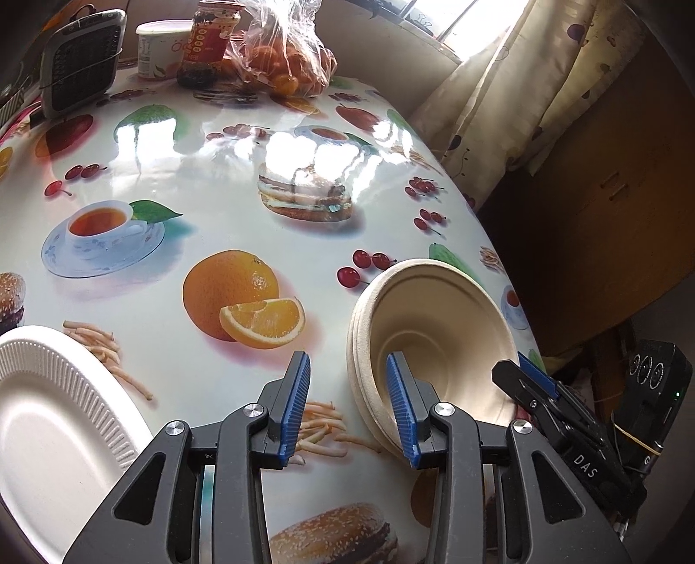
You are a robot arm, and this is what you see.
proximity winner the surface at x=217, y=294 vs the surface at x=183, y=447:
surface at x=183, y=447
closest between the surface at x=506, y=202 and the surface at x=163, y=406:
surface at x=163, y=406
the surface at x=278, y=291 distance from viewpoint (cm):
17.7
sensor-to-surface at x=387, y=285 distance (cm):
15.1
sensor-to-surface at x=186, y=188 distance (cm):
17.6
Euclidean distance the surface at x=186, y=188 to the surface at x=506, y=202 (cm):
105.1
